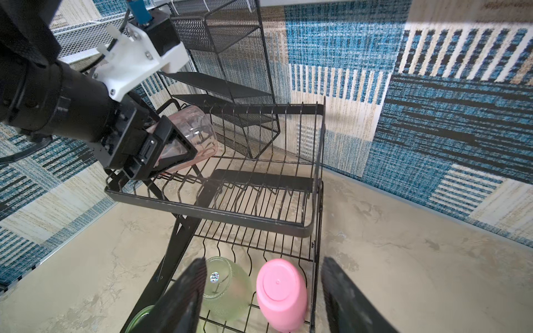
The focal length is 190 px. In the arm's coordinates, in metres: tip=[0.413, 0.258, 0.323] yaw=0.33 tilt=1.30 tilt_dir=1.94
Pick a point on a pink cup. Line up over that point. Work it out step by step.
Pink cup: at (282, 292)
Spot straight below the gripper: below the picture
Error right in the picture ≈ -0.001 m
Error up in the picture ≈ 0.038 m
Picture right, in the arm's axes = (cos(yaw), sin(yaw)) = (cos(0.33), sin(0.33)) = (0.946, 0.324)
Picture up, in the arm's axes = (-sin(yaw), cos(yaw)) = (-0.324, 0.946)
Move = error right × picture right + error up × picture up = -0.001 × (0.946, 0.324) + 0.038 × (-0.324, 0.946) = (-0.013, 0.036) m
New position = tip + move = (0.413, 0.258) + (-0.013, 0.036) = (0.400, 0.294) m
Distance to move = √((-0.013)² + 0.036²) = 0.038 m
Lined up to begin with (within 0.02 m)? 0.038 ≥ 0.02, so no
